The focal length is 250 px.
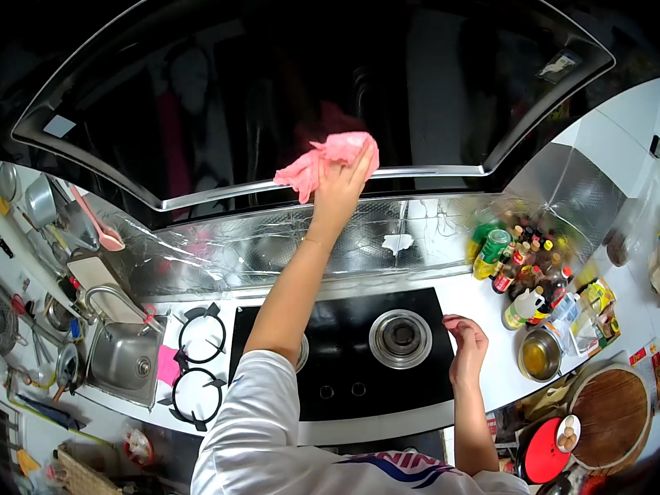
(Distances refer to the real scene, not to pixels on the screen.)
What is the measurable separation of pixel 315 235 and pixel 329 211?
1.86 inches

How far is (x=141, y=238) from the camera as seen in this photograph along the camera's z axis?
2.177 ft

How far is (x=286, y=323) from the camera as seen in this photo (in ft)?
1.134

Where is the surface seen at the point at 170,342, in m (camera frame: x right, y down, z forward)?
(-0.623, 0.364, 0.796)

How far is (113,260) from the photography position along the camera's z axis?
71.9 centimetres

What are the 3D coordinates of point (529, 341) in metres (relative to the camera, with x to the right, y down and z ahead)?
(0.713, 0.324, 0.646)

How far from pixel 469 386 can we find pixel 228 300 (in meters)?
0.871

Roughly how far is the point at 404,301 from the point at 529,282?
1.806 feet

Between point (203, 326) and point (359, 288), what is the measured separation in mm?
602

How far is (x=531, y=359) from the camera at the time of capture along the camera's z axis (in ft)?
2.035

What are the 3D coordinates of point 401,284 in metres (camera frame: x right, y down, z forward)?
(0.260, 0.132, 0.895)

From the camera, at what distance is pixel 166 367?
709 millimetres

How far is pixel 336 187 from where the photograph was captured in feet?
1.346

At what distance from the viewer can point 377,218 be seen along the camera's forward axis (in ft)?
2.311

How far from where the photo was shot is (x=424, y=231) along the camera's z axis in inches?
29.05

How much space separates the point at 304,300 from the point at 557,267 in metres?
0.886

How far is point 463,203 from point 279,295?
0.591 meters

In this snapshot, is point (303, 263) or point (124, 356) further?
point (124, 356)

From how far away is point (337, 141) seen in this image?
0.332 meters
